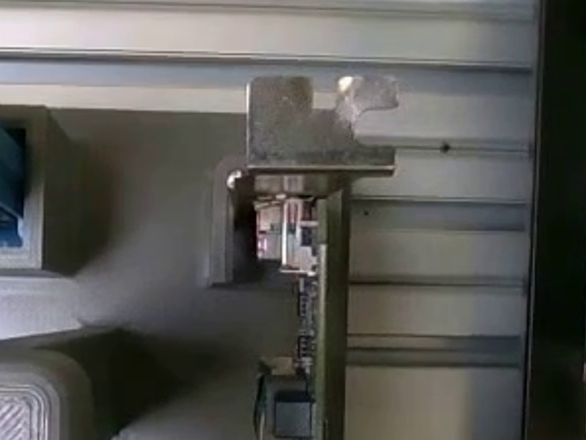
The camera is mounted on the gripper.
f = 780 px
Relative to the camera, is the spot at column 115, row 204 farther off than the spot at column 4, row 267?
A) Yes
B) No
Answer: A) Yes
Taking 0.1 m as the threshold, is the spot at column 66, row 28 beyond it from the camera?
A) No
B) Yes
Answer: B) Yes
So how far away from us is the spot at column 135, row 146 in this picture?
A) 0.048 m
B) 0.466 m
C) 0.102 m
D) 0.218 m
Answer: D) 0.218 m
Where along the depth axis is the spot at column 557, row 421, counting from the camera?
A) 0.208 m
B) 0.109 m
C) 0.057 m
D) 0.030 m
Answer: A) 0.208 m
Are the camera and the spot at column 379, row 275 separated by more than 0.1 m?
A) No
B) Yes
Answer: B) Yes
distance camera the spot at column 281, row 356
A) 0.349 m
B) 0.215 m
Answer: B) 0.215 m
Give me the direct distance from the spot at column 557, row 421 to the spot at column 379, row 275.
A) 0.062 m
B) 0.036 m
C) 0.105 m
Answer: A) 0.062 m
